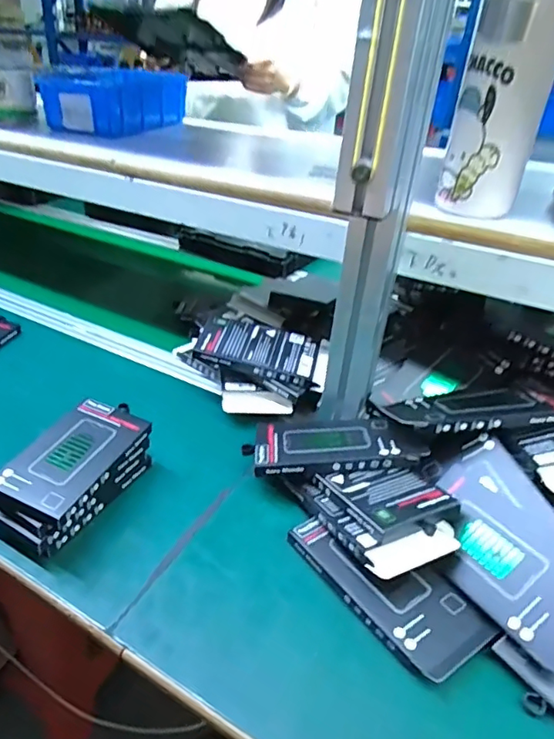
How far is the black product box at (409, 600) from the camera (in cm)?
42.4
